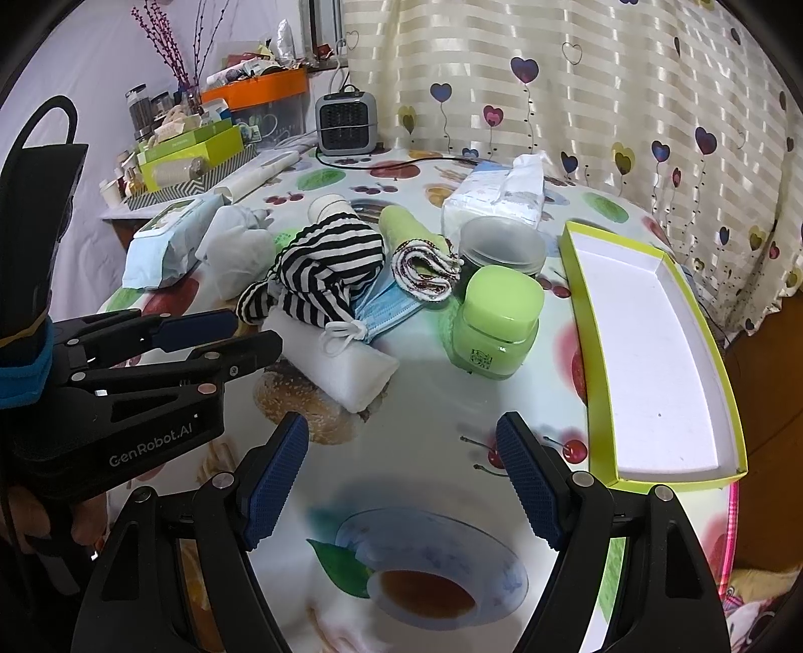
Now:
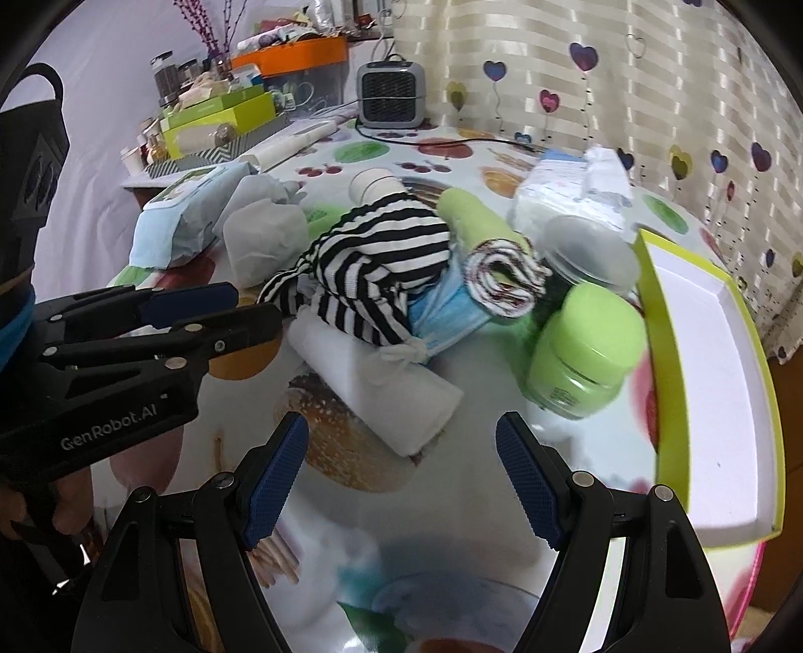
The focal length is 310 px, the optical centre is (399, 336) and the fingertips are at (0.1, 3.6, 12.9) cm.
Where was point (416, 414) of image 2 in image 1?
[362, 379]
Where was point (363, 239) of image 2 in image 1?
[312, 249]
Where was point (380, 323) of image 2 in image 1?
[328, 309]
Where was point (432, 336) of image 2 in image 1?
[370, 319]
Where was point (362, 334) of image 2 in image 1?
[317, 321]
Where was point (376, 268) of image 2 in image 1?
[323, 269]
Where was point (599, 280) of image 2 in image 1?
[509, 263]
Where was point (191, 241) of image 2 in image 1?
[177, 264]
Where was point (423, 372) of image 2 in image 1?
[365, 347]
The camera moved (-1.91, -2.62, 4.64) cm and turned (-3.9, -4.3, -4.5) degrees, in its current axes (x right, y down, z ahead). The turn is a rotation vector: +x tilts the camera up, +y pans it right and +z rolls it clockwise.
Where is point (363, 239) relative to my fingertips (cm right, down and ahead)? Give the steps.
Same point in image 1: (312, 249)
Lens distortion: too large to triangulate
Depth ≈ 13.3 cm
Right of the camera = (x − centre x) × depth / focal length = (363 − 399) × 13.3 / 310 = -1.5 cm
Down from the camera = (y − centre y) × depth / focal length = (239 − 336) × 13.3 / 310 = -4.2 cm
From the fingertips = (right, down, depth) − fingertips = (-1.5, -4.2, 13.3) − (0.1, 3.6, 12.9) = (-1.6, -7.8, 0.4) cm
Between the fingers? no
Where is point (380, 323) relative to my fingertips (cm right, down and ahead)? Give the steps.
Same point in image 1: (328, 309)
Lens distortion: small
Corrected for the turn = (328, 309) rotated by (3.9, 4.3, 4.5) degrees = (355, 284)
Parallax in y = 284 − 323 = -39 px
Pixels from centre = 284 − 336 = -52 px
Depth = (focal length × move down − pixels from centre × move ahead) / parallax = (310 × (-2.62) − (-52) × 4.64) / (-39) = (-812.2 − (-241.28)) / (-39) = -570.92 / (-39) = 14.6 cm
Right of the camera = (x − centre x) × depth / focal length = (380 − 399) × 14.6 / 310 = -0.9 cm
Down from the camera = (y − centre y) × depth / focal length = (323 − 336) × 14.6 / 310 = -0.6 cm
From the fingertips = (right, down, depth) − fingertips = (-0.9, -0.6, 14.6) − (0.1, 3.6, 12.9) = (-1.0, -4.2, 1.7) cm
Between the fingers? no
